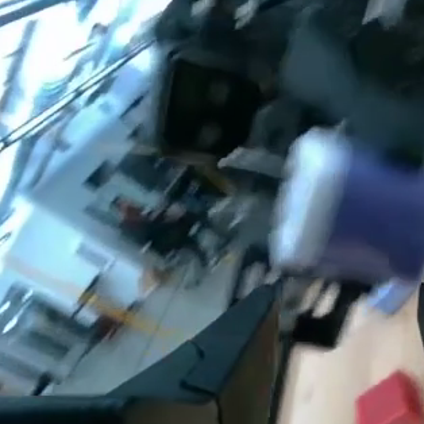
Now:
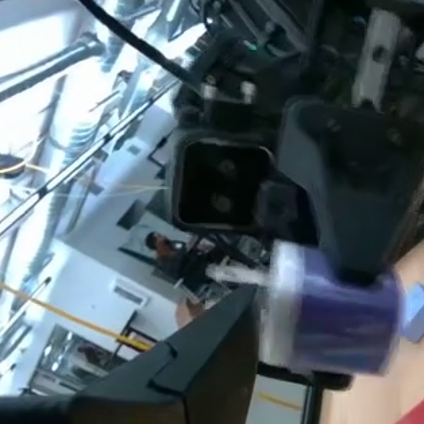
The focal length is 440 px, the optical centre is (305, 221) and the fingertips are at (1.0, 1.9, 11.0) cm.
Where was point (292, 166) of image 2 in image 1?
[302, 77]
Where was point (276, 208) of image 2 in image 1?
[273, 135]
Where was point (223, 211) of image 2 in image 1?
[211, 141]
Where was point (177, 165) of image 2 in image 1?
[163, 89]
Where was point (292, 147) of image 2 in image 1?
[304, 54]
